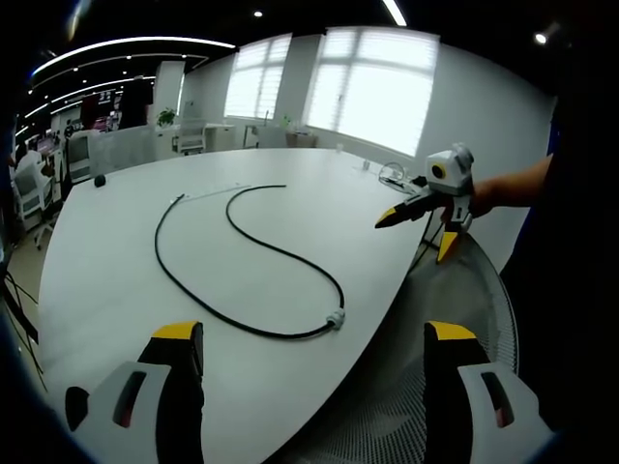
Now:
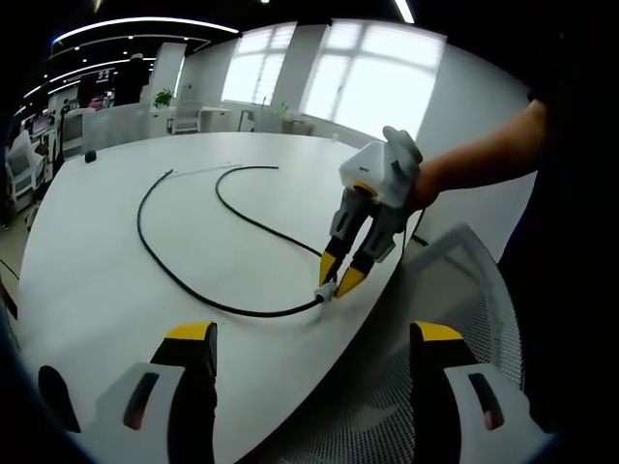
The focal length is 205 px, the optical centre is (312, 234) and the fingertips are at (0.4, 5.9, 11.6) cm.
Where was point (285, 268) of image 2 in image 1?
[297, 287]
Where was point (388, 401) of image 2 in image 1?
[398, 408]
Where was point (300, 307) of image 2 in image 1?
[313, 331]
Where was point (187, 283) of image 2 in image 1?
[209, 304]
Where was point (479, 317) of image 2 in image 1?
[479, 326]
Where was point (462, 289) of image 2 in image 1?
[464, 300]
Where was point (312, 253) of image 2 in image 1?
[319, 271]
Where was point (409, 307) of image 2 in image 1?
[416, 319]
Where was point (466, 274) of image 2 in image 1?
[468, 286]
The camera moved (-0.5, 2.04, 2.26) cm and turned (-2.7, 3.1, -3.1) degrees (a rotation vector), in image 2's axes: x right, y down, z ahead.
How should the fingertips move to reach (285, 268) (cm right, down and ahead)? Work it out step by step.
In image 1: (297, 287)
Lens distortion: small
Without the rotation = (297, 287) rotated by (2.7, -3.1, 3.1) degrees = (283, 276)
Disparity in y = 276 − 268 = 8 px, too small to triangulate
Depth by eye ≈ 32.0 cm
Right of the camera = (x − centre x) × depth ÷ focal length = (285 − 312) × 32.0 ÷ 205 = -4.2 cm
Down from the camera = (y − centre y) × depth ÷ focal length = (268 − 234) × 32.0 ÷ 205 = 5.3 cm
From the fingertips = (right, down, depth) − fingertips = (-4.2, 5.3, 32.0) − (0.4, 5.9, 11.6) = (-4.6, -0.6, 20.4) cm
Between the fingers? no
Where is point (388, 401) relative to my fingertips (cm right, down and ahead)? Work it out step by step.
In image 1: (398, 408)
Lens distortion: too large to triangulate
Depth by eye ≈ 14.0 cm
Right of the camera ≈ 7.4 cm
Down from the camera ≈ 16.3 cm
From the fingertips = (right, down, depth) − fingertips = (7.4, 16.3, 14.0) − (0.4, 5.9, 11.6) = (7.0, 10.4, 2.4) cm
Between the fingers? no
